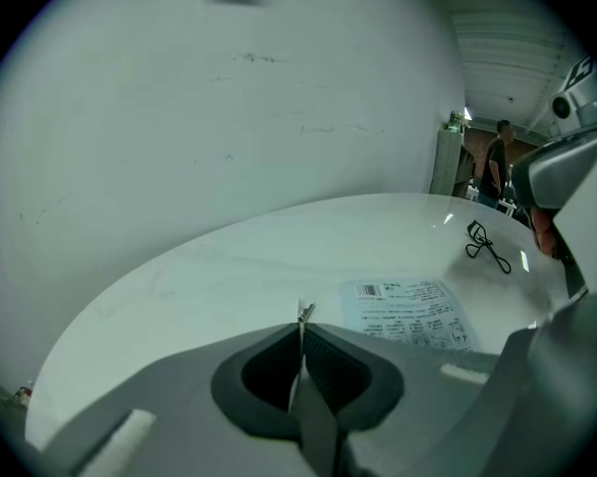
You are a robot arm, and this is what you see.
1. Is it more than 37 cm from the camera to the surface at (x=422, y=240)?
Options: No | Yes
No
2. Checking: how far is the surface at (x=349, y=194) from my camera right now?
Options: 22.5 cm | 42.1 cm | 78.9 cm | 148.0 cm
42.1 cm
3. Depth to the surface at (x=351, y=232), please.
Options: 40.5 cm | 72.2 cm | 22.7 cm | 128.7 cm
22.7 cm
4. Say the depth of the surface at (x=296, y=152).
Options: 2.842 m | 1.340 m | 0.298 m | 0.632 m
0.298 m
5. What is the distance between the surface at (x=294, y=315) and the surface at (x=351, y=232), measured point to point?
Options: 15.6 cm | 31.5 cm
15.6 cm
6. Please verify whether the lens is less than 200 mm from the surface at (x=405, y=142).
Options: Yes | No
No
